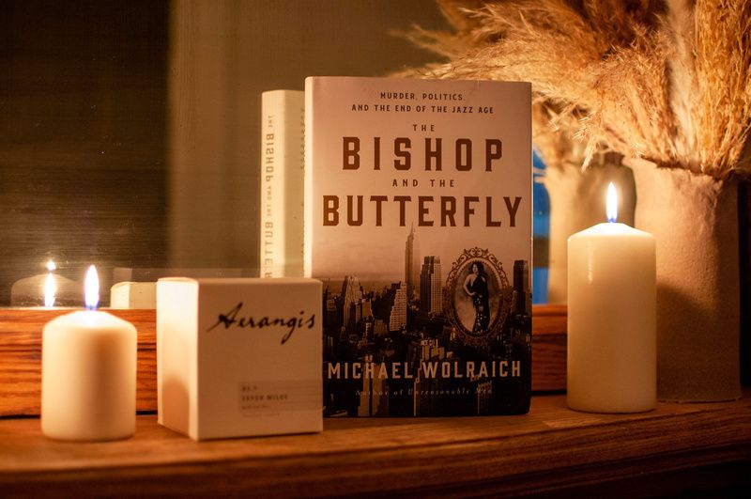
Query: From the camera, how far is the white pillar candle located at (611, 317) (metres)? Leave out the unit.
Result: 0.851
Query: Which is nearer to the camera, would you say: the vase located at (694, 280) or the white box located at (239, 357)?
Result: white box
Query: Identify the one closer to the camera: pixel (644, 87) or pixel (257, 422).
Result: pixel (257, 422)
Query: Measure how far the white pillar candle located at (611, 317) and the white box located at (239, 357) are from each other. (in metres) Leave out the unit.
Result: 0.273
